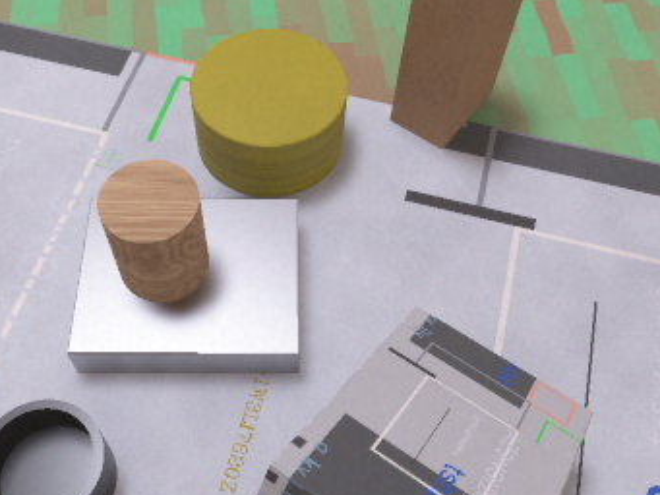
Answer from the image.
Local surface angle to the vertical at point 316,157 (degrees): 0
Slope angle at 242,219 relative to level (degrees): 0
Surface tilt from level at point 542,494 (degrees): 29
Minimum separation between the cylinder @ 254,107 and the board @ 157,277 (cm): 1.0
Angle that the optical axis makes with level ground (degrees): 58
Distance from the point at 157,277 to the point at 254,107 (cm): 6.9
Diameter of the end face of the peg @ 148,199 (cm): 2.7
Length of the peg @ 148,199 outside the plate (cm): 3.3
